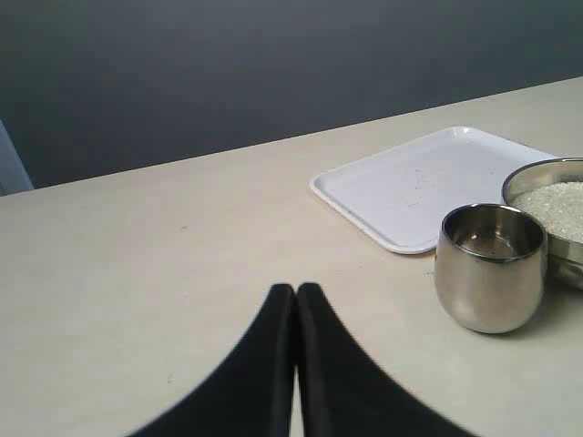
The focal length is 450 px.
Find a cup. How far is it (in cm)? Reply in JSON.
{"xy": [492, 266], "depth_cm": 31.0}
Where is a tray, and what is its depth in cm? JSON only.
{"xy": [424, 185], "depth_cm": 55.0}
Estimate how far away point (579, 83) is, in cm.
78.0
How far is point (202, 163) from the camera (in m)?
0.689
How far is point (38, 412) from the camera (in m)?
0.337
